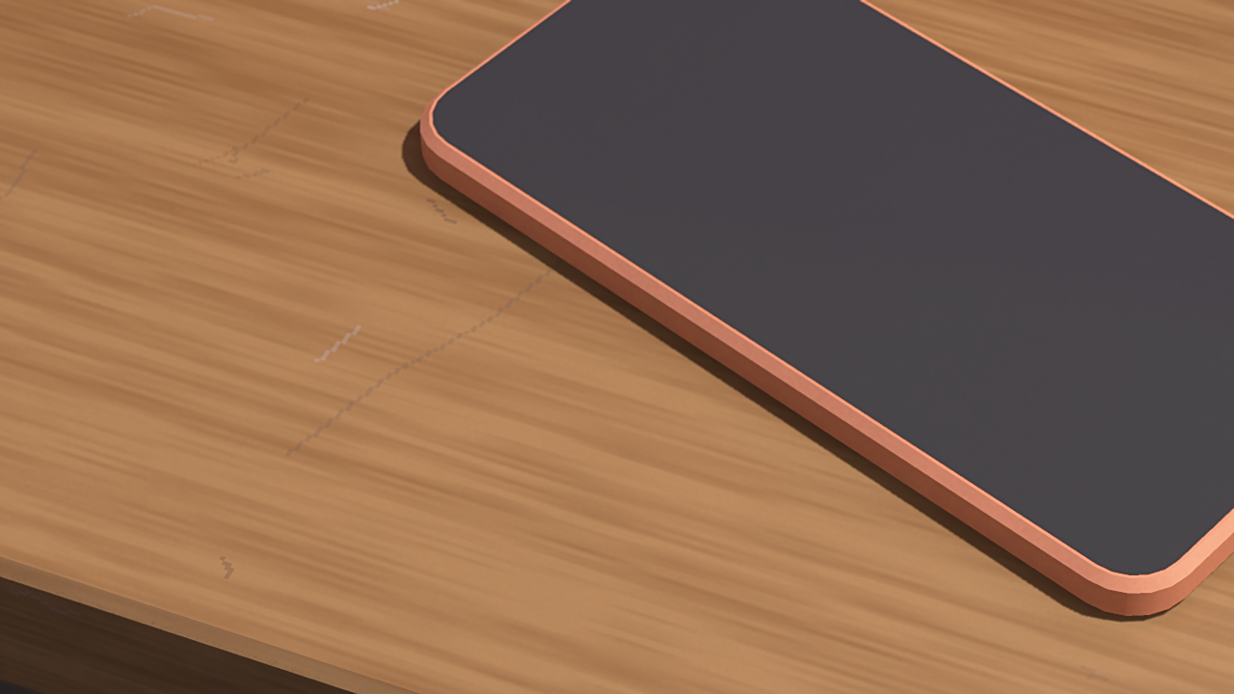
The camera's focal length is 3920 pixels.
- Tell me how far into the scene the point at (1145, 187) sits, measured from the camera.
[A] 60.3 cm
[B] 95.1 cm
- A
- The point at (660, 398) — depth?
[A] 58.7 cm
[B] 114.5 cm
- A
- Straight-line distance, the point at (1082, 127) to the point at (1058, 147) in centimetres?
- 0.7 cm
